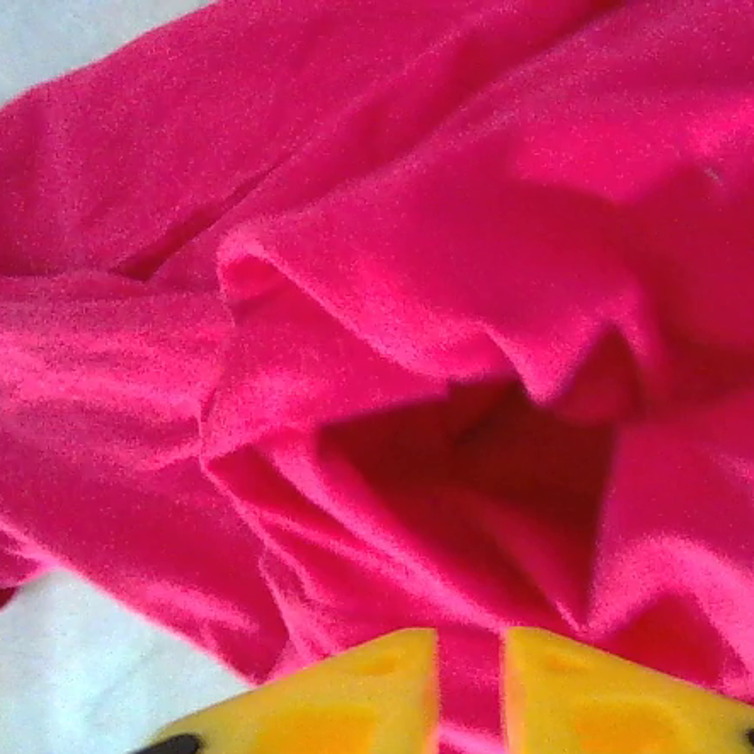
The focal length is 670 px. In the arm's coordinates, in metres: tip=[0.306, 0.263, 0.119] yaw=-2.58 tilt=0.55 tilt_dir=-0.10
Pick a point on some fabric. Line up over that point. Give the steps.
Fabric: pixel (351, 322)
Where the gripper would land: (580, 545)
Gap right in the image ≈ -0.029 m
Gap up in the image ≈ 0.046 m
Image right, in the arm's axes = (cos(yaw), sin(yaw)) = (cos(-2.58), sin(-2.58)) = (-0.846, -0.533)
Image up, in the arm's axes = (-sin(yaw), cos(yaw)) = (0.533, -0.846)
Move = gap right · image right + gap up · image up = -0.029 · (-0.846, -0.533) + 0.046 · (0.533, -0.846) = (0.049, -0.023) m
Goal = tip + move = (0.306, 0.263) + (0.049, -0.023) = (0.355, 0.240) m
Length of the move = √(0.049² + (-0.023)²) = 0.054 m
Lined up before the move (within 0.02 m)? 0.054 ≥ 0.02, so no
